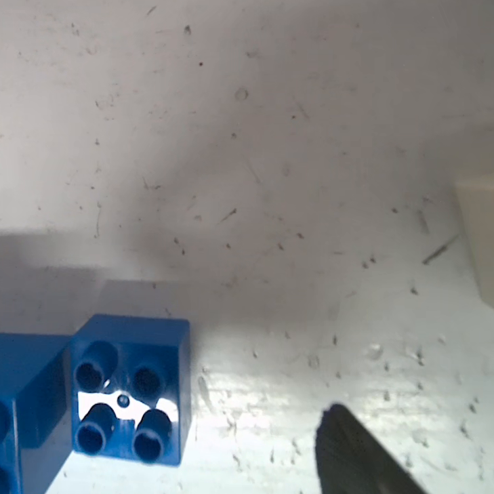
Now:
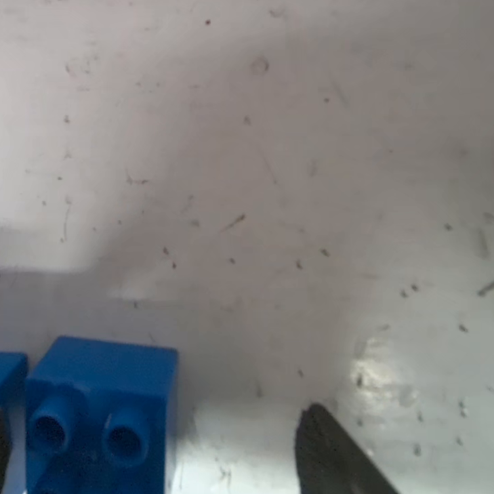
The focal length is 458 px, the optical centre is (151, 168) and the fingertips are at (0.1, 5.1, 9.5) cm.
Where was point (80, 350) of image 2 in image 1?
[111, 322]
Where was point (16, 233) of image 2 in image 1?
[60, 233]
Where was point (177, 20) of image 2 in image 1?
[177, 64]
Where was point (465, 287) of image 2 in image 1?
[413, 258]
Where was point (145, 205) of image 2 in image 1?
[159, 205]
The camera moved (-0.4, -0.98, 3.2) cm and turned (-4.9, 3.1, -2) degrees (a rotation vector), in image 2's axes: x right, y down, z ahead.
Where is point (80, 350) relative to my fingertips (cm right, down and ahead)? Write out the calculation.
In image 1: (111, 322)
Lens distortion: small
With the camera's turn undone = (111, 322) rotated by (4.9, -3.1, 2) degrees = (83, 278)
Disparity in y = 278 - 350 = -72 px
Pixels from centre = 278 - 168 = 110 px
Depth = (focal length * move down - pixels from centre * move ahead) / disparity = (458 * (-0.98) - 110 * 3.2) / (-72) = (-448.84 - 352) / (-72) = -800.84 / (-72) = 11.1 cm
Right of the camera ~ -1.7 cm
Down from the camera ~ 4.1 cm
From the fingertips = (right, down, depth) - fingertips = (-1.7, 4.1, 11.1) - (0.1, 5.1, 9.5) = (-1.8, -1.0, 1.6) cm
Between the fingers? no
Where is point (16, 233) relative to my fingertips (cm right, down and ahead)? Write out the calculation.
In image 1: (60, 233)
Lens distortion: small
With the camera's turn undone = (60, 233) rotated by (4.9, -3.1, 2) degrees = (33, 190)
Disparity in y = 190 - 233 = -43 px
Pixels from centre = 190 - 168 = 22 px
Depth = (focal length * move down - pixels from centre * move ahead) / disparity = (458 * (-0.98) - 22 * 3.2) / (-43) = (-448.84 - 70.4) / (-43) = -519.24 / (-43) = 12.1 cm
Right of the camera = (x - centre x) * depth / focal length = (16 - 151) * 12.1 / 458 = -3.6 cm
Down from the camera = (y - centre y) * depth / focal length = (233 - 168) * 12.1 / 458 = 1.7 cm
From the fingertips = (right, down, depth) - fingertips = (-3.6, 1.7, 12.1) - (0.1, 5.1, 9.5) = (-3.7, -3.4, 2.6) cm
Between the fingers? no
